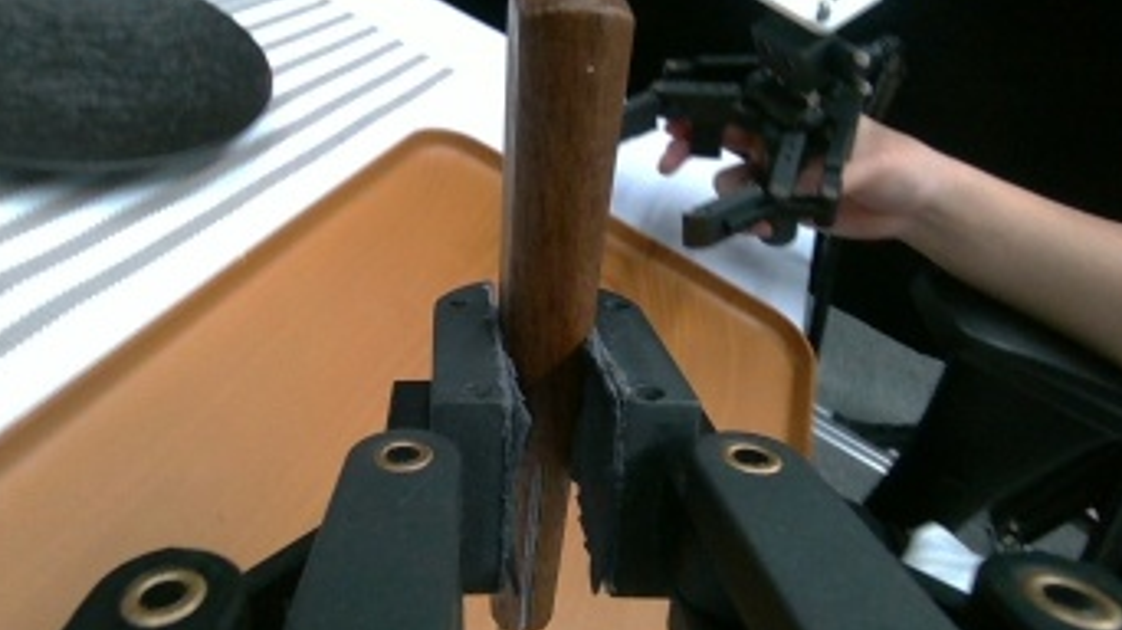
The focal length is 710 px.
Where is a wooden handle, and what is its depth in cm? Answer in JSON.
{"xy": [569, 11], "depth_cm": 7.3}
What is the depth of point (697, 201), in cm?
51.0
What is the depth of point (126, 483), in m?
0.231
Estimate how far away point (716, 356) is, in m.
0.387
